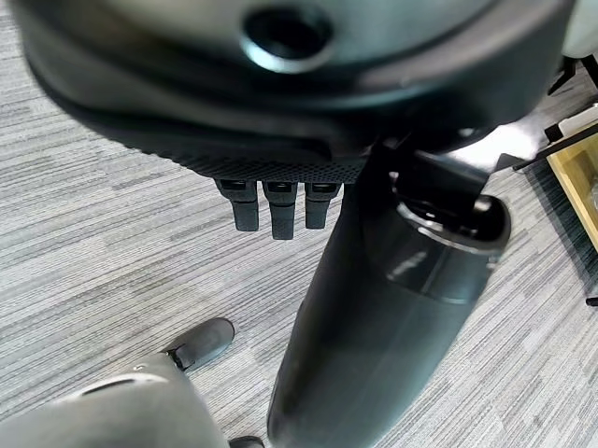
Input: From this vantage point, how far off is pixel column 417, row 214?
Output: Close to 62 mm.
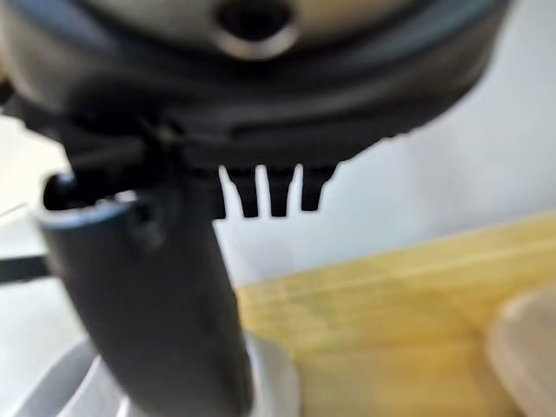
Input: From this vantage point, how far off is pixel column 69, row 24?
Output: Close to 40 mm.
